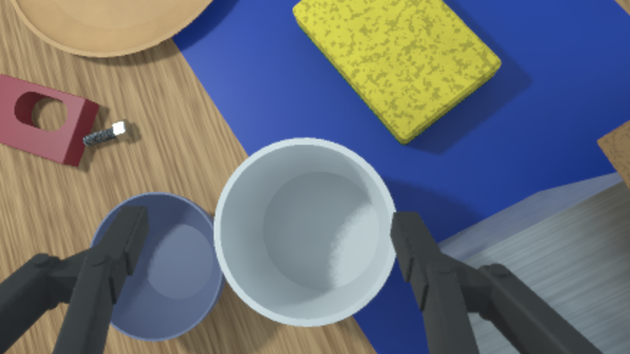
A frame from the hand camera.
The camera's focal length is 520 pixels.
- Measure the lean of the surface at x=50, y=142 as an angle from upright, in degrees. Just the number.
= 90
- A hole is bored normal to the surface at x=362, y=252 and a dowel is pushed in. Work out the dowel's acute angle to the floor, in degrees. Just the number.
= 90
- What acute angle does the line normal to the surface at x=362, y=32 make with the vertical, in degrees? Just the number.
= 0
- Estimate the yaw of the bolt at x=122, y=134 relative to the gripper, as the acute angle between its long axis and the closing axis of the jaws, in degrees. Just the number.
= 16
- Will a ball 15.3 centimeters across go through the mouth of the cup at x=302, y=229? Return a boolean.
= False
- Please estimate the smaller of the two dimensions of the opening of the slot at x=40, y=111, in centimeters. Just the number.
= 2.3
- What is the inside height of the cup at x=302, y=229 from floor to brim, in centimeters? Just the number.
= 6.9
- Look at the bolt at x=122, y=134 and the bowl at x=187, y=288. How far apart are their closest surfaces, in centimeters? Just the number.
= 5.4
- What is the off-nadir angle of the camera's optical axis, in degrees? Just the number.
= 9
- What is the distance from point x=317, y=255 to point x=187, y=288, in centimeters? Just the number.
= 8.4
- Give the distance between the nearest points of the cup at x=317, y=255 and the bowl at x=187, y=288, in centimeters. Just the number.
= 0.7
